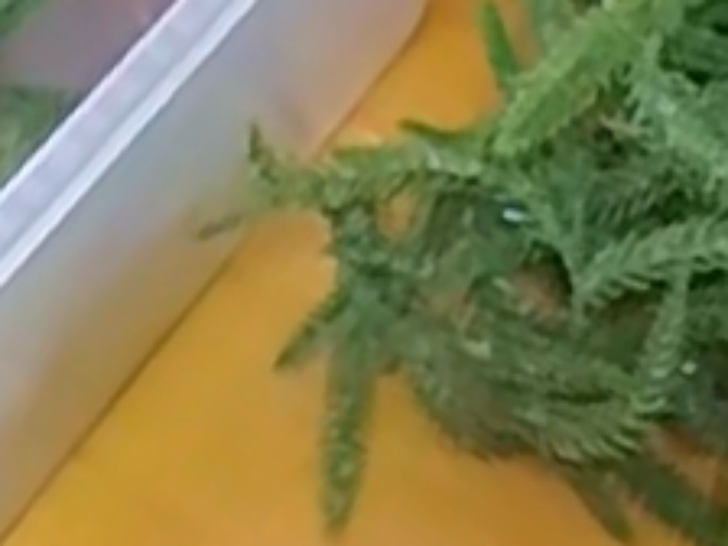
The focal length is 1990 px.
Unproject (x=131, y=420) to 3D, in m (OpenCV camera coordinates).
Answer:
(-0.052, 0.034, 0.452)

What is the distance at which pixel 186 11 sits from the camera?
0.333 metres

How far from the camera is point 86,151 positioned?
12.65 inches

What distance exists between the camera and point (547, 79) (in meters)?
0.372

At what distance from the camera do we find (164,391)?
0.456m

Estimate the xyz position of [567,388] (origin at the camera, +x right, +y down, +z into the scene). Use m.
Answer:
(0.041, 0.023, 0.397)

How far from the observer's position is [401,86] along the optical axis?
0.514 m

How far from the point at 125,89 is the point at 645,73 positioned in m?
0.114

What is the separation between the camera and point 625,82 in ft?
1.285

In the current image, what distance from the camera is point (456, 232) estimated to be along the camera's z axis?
437 millimetres

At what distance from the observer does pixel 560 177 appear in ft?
1.333

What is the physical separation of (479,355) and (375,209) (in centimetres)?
4.2

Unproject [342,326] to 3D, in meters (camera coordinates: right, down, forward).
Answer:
(-0.005, 0.012, 0.442)

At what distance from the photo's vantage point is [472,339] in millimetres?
422
